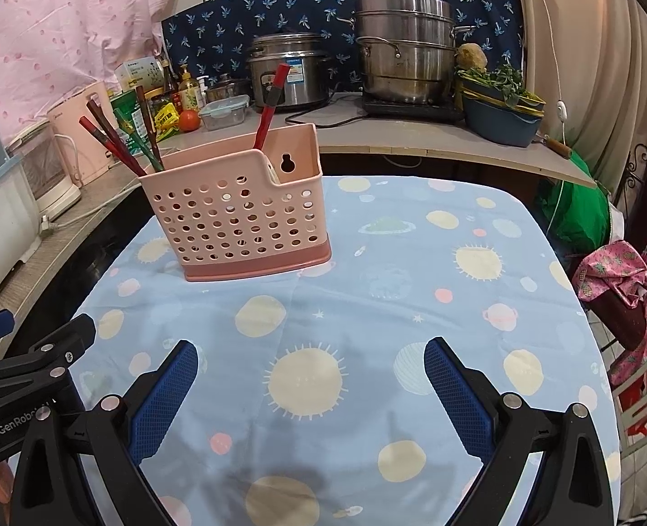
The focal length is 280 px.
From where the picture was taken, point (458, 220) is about 36.7 centimetres away.
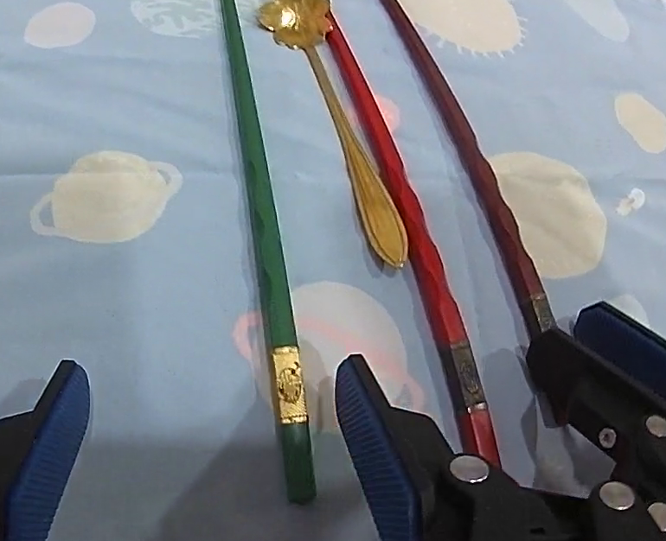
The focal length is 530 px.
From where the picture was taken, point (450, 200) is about 17.2 centimetres away.
